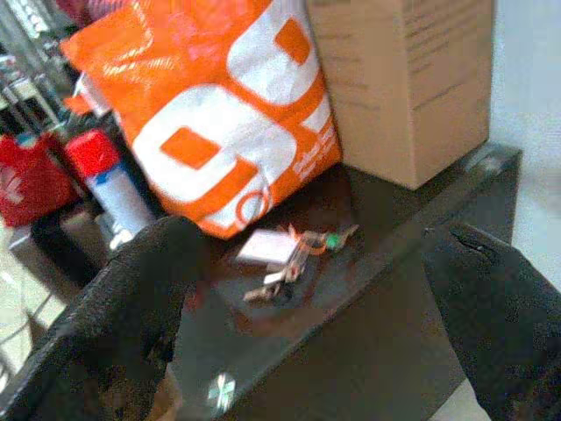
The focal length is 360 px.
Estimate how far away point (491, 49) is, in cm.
46.4
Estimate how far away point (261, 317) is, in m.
0.41
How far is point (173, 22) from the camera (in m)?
0.39
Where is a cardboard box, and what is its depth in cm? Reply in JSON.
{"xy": [406, 61], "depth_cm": 39.4}
